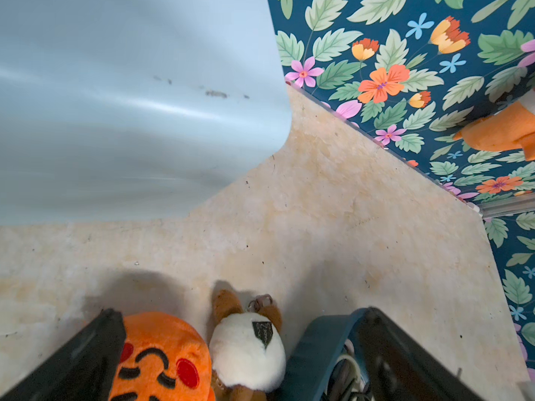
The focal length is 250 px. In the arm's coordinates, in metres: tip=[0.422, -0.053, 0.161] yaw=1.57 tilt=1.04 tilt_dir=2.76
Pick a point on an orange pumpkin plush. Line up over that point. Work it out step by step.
Orange pumpkin plush: at (164, 367)
Where the gripper would land: (166, 316)
Offset right in the picture ~ -0.002 m
Offset up in the picture ~ -0.026 m
Picture right, in the arm's axes = (cos(yaw), sin(yaw)) = (cos(1.57), sin(1.57)) = (0.001, 1.000)
Picture up, in the arm's axes = (-sin(yaw), cos(yaw)) = (-1.000, 0.001)
Move = offset right * picture right + offset up * picture up = -0.002 * (0.001, 1.000) + (-0.026) * (-1.000, 0.001) = (0.026, -0.002) m
New position = tip + move = (0.422, -0.053) + (0.026, -0.002) = (0.448, -0.055) m
Distance to move = sqrt(0.026**2 + (-0.002)**2) = 0.026 m
Lined up before the move (within 0.02 m)? 0.026 >= 0.02, so no
